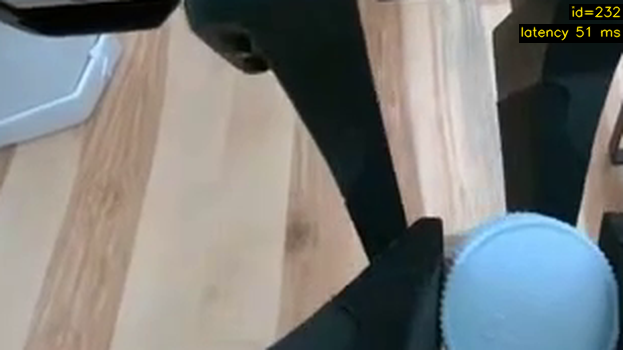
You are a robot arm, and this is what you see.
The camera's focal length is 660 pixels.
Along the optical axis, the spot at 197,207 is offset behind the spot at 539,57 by 29.3 centimeters.
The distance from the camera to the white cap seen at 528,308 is 8.7 centimeters.
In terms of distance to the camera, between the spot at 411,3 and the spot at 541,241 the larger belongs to the spot at 411,3.
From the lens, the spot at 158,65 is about 48.8 centimeters away.
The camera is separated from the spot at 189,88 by 47.3 centimeters.
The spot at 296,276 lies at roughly 38.1 centimeters from the camera.
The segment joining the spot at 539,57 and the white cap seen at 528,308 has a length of 5.8 centimeters.
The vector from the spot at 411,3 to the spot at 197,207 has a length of 21.5 centimeters.
